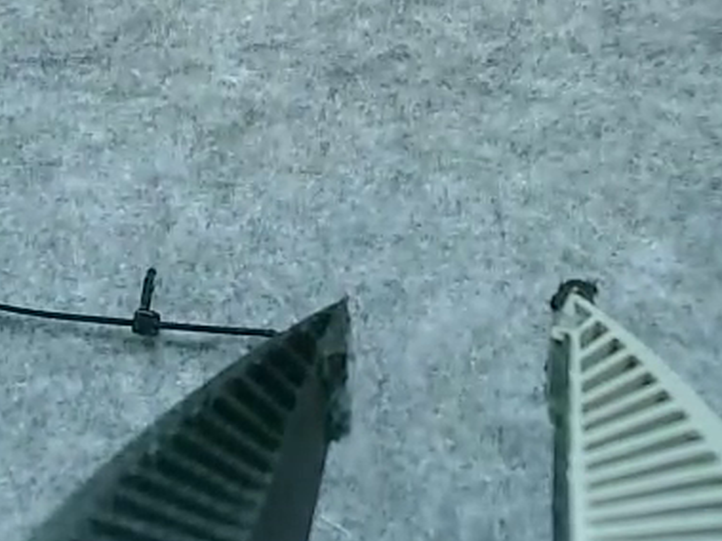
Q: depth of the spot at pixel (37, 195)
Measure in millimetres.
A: 192 millimetres.
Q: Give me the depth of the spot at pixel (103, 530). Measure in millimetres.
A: 85 millimetres.
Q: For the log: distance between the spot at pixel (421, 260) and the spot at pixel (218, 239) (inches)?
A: 1.7 inches.
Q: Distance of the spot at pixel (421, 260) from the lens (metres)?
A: 0.170 metres.
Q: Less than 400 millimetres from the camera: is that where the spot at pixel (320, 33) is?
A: Yes.
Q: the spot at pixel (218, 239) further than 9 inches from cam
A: No.
